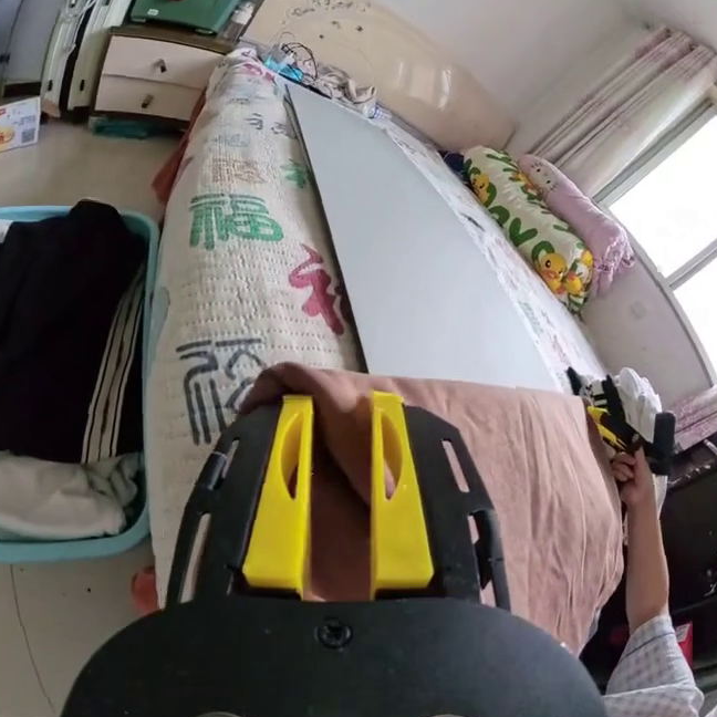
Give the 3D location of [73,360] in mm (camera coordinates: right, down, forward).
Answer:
(-417, -9, 338)

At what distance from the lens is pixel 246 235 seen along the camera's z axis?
12.72 inches

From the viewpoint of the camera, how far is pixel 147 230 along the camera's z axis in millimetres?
535

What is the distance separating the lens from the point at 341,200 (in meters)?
0.474

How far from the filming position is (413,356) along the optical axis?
33.3cm

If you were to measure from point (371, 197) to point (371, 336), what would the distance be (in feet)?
1.262

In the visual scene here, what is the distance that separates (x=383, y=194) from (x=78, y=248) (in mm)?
599

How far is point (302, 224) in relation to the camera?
0.401 m

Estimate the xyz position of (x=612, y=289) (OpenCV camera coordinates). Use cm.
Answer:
(178.3, -52.4, 175.1)

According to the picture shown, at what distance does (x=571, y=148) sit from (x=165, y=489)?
9.953 ft

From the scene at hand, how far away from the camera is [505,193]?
166.4 centimetres

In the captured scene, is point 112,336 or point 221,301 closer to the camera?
point 221,301

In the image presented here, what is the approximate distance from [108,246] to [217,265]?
37.9 cm

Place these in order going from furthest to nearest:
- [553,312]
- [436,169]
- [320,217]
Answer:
[436,169]
[553,312]
[320,217]

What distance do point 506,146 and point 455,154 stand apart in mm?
926

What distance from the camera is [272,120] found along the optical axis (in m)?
0.635

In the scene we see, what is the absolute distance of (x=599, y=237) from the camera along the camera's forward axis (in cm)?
141.5

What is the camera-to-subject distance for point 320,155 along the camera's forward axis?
565 millimetres

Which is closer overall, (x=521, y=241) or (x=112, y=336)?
(x=112, y=336)

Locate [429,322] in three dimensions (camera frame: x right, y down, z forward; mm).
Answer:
(94, -48, 402)

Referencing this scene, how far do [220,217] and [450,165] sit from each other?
2.196 metres

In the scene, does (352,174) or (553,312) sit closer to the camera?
(352,174)

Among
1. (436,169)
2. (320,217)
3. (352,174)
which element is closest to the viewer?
(320,217)
